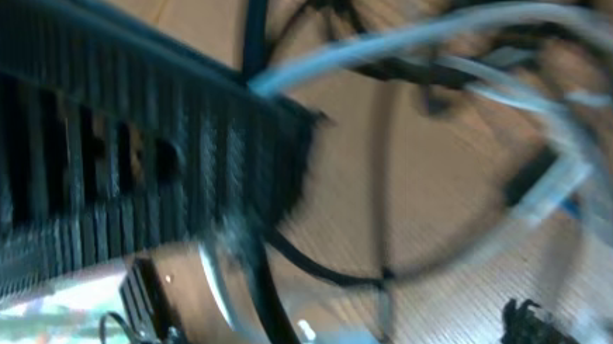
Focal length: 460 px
Could you tell me how far apart pixel (214, 332) and pixel (421, 288) really are? I need it in millimeters. Return JSON. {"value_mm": 266}
Could you tell me how far apart pixel (530, 280) and pixel (589, 254) really are? I need it in millimeters. Return JSON. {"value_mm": 36}
Could you tell me how far apart pixel (467, 235) and pixel (336, 222) really are? I need it in millimeters. Return JSON. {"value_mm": 124}
